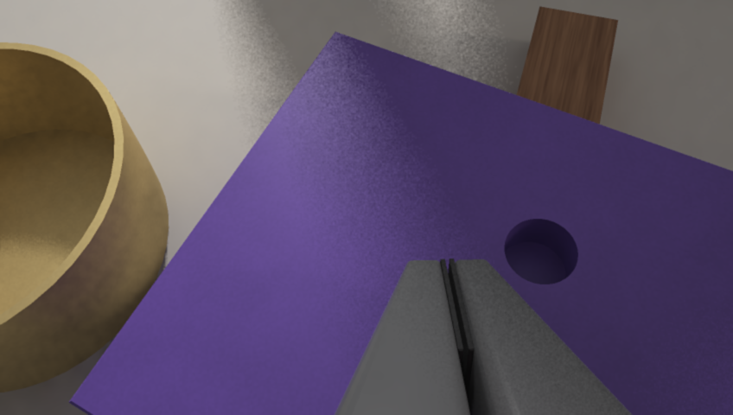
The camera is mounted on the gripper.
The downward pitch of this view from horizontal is 61 degrees.
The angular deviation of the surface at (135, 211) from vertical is 3 degrees.
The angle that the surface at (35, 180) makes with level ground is 0 degrees.
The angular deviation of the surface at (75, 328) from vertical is 4 degrees.
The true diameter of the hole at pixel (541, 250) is 0.6 inches.
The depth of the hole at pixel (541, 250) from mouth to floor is 0.4 inches.
